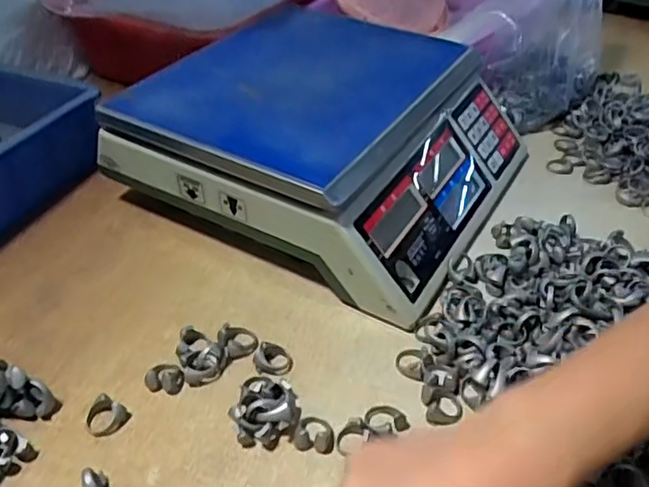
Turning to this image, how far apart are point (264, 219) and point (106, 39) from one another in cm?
33.9

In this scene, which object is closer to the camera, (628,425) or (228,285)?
(628,425)

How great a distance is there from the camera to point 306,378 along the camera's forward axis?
0.409 metres

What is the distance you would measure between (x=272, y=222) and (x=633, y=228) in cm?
33.0

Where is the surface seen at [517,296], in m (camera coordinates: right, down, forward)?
(0.143, 0.040, 0.449)

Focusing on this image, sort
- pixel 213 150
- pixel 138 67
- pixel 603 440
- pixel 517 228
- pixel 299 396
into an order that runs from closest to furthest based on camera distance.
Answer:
pixel 603 440, pixel 299 396, pixel 213 150, pixel 517 228, pixel 138 67

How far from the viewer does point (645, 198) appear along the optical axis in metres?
0.569

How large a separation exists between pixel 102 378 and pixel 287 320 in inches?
5.22

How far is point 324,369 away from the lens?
1.363 ft

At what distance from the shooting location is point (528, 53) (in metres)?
0.728

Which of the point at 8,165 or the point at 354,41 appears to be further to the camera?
the point at 354,41

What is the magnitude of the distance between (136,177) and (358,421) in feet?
0.913

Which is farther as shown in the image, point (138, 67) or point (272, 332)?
point (138, 67)

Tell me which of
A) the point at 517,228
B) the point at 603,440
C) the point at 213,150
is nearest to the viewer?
the point at 603,440

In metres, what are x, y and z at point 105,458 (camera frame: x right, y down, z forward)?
(-0.132, 0.129, 0.369)

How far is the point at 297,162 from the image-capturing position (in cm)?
43.1

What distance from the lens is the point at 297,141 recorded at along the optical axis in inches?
17.94

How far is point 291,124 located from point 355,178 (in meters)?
0.076

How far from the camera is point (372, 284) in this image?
0.437 metres

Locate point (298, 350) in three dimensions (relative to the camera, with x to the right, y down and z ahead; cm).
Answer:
(-1.8, 7.6, 43.0)

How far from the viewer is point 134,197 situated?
0.553 metres

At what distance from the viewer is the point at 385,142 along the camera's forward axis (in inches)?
18.18

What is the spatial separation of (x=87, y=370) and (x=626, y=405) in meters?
0.330
